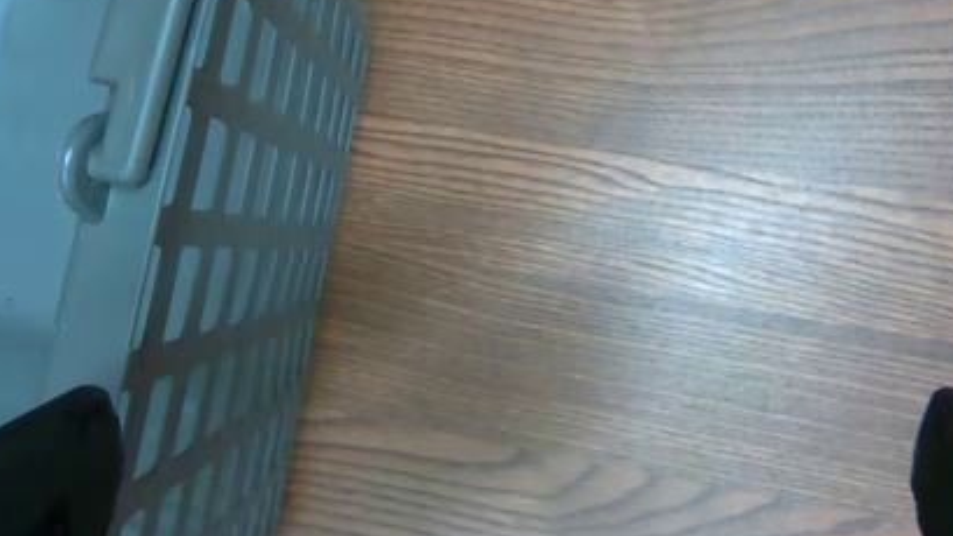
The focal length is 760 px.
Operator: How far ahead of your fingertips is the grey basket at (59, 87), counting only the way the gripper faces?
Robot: Still 34.4 cm.
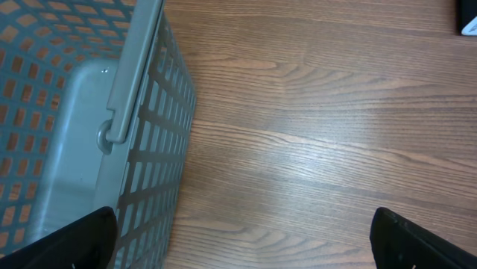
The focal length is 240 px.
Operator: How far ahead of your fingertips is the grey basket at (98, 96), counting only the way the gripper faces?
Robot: Still 35.7 cm.
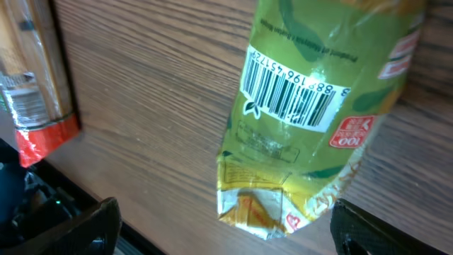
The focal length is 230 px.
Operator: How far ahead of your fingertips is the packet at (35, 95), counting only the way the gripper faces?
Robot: Still 14.8 cm.
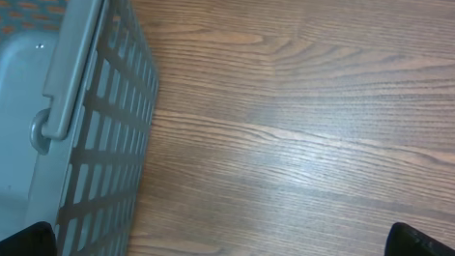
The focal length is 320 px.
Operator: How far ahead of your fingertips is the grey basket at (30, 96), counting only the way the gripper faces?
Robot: Still 34.4 cm.
